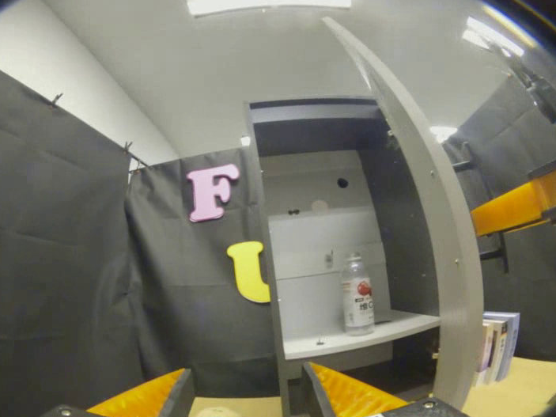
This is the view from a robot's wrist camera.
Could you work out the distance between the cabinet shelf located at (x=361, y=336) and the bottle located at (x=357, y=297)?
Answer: 10.8 cm
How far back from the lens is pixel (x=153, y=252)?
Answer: 113.0 cm
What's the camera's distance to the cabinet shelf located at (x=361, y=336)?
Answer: 48.2 cm
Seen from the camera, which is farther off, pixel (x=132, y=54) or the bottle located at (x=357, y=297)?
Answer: pixel (x=132, y=54)
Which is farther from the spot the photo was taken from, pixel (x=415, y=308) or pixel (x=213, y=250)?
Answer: pixel (x=213, y=250)
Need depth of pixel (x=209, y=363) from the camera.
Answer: 88.8 cm
